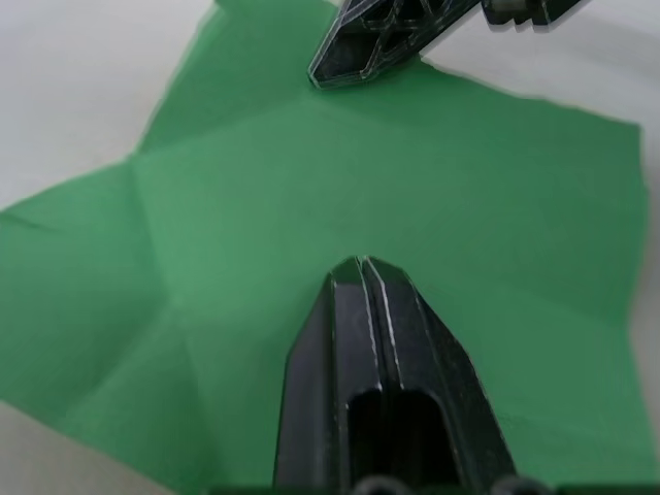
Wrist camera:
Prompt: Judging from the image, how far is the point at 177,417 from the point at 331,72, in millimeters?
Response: 110 millimeters

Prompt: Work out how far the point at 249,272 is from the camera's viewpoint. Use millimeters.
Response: 98 millimeters

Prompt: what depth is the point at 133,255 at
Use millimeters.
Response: 95 millimeters

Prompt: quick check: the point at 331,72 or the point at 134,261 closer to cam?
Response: the point at 134,261

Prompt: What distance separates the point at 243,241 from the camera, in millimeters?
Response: 102 millimeters

